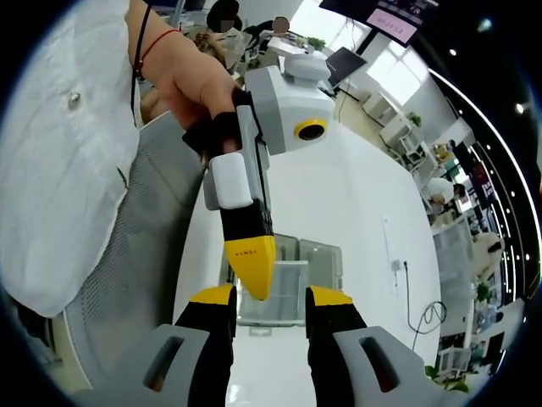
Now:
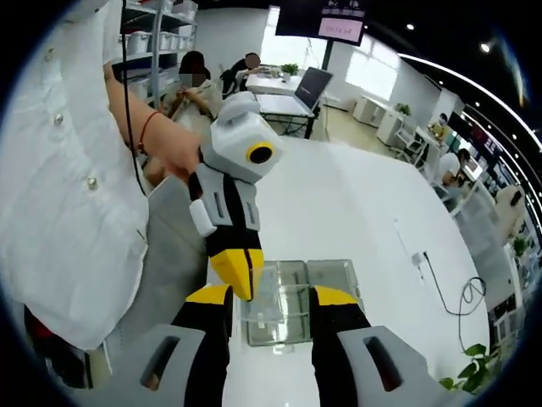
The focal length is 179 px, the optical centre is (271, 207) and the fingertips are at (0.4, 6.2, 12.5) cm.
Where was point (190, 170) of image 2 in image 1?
[214, 110]
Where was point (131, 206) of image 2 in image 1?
[117, 138]
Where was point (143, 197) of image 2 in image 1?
[134, 130]
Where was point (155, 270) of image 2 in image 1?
[130, 219]
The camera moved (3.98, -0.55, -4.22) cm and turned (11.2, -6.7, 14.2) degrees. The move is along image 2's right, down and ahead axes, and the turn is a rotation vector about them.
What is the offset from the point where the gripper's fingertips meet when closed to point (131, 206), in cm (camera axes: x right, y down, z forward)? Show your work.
Same point in image 1: (117, 138)
Lens distortion: too large to triangulate
Depth by eye: about 19.2 cm
Right of the camera: about -19.3 cm
Down from the camera: about -0.1 cm
From the fingertips = (right, down, depth) - fingertips = (-19.3, -0.1, 19.2) - (0.4, 6.2, 12.5) = (-19.7, -6.3, 6.7) cm
Would closing now pinch that exact spot? no
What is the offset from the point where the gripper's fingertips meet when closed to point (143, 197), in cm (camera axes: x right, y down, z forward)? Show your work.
Same point in image 1: (134, 130)
Lens distortion: too large to triangulate
Depth by eye: about 23.4 cm
Right of the camera: about -20.5 cm
Down from the camera: about -1.5 cm
From the fingertips = (right, down, depth) - fingertips = (-20.5, -1.5, 23.4) - (0.4, 6.2, 12.5) = (-20.9, -7.7, 10.9) cm
Would closing now pinch that exact spot? no
